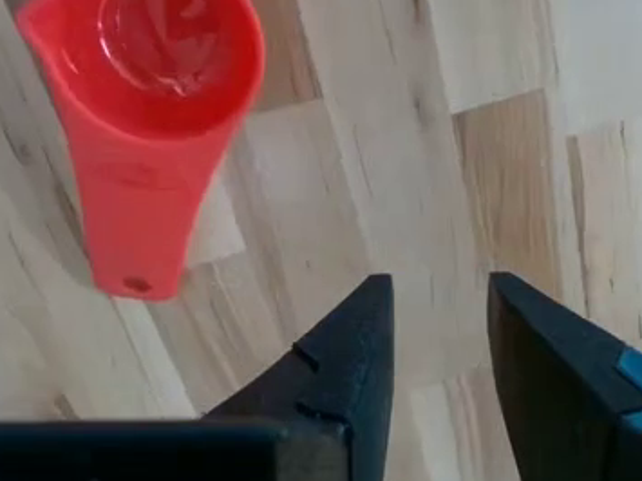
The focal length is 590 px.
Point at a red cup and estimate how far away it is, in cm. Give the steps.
Location: (140, 24)
Edge pixels: (66, 127), (262, 69)
Apparent span = sqrt((262 - 66)^2 + (127 - 69)^2) = 204 px
Actual span ≈ 6.1 cm
Depth = focal length * actual span / apparent span = 590 * 6.1 / 204 = 17.6 cm
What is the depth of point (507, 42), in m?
0.216
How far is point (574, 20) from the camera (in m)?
0.217
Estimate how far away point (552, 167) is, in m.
0.237
